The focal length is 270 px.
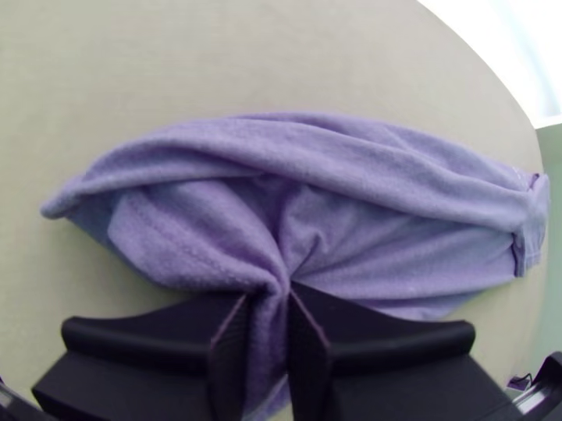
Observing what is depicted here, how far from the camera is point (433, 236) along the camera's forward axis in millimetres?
155

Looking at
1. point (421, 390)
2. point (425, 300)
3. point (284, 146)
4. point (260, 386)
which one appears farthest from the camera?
point (425, 300)

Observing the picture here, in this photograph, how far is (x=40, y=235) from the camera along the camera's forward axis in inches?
3.22

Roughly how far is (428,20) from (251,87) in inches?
11.01

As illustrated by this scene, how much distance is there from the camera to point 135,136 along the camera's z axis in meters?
0.103

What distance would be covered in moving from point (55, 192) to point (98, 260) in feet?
0.121

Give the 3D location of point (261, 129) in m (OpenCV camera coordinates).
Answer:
(-0.008, -0.034, 0.108)

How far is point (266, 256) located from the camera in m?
0.092

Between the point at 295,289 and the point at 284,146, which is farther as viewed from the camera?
the point at 284,146

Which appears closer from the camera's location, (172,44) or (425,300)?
(172,44)

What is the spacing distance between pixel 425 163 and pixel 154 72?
0.153m

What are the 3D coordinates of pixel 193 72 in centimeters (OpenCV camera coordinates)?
(-4.2, -6.8, 11.6)

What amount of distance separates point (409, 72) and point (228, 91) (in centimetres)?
16.2

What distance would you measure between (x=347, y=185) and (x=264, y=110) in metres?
0.056

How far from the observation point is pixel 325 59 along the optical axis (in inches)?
5.90

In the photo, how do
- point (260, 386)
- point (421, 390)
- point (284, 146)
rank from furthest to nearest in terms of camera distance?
point (284, 146), point (260, 386), point (421, 390)

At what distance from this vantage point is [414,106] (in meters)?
0.184

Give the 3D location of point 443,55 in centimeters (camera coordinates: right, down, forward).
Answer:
(18.7, -17.6, 22.7)

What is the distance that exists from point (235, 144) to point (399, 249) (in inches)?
4.20

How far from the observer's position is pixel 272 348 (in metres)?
0.088

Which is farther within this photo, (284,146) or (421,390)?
(284,146)

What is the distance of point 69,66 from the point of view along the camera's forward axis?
0.088 meters

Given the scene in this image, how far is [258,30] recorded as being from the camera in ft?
0.434
